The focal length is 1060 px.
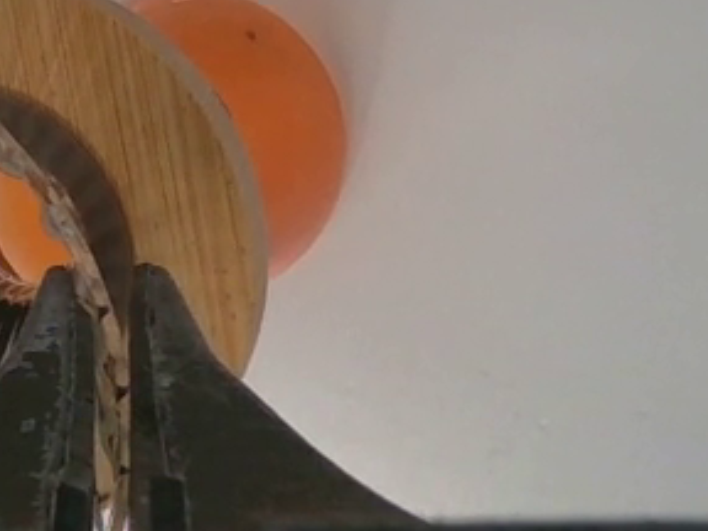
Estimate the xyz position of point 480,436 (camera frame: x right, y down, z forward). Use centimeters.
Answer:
(3.4, 4.8, 32.3)

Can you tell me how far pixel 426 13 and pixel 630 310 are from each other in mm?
97

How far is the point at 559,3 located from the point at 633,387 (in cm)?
10.6

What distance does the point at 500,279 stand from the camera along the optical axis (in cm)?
30.9

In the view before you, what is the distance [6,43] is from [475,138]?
0.163 m

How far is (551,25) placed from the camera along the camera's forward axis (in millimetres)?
288

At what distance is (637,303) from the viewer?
306 millimetres

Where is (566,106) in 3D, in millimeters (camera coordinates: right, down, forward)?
(54, -42, 294)

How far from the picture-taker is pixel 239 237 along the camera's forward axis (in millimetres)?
162

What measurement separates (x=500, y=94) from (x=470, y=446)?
10.2cm

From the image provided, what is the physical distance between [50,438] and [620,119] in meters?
0.234

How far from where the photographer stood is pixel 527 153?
0.298 metres

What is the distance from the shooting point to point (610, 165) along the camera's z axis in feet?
0.973

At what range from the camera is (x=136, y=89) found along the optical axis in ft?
0.522

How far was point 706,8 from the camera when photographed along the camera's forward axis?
0.927 ft

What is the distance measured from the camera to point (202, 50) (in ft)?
0.874

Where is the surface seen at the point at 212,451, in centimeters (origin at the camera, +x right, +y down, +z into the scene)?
(-1.1, 1.4, 8.3)
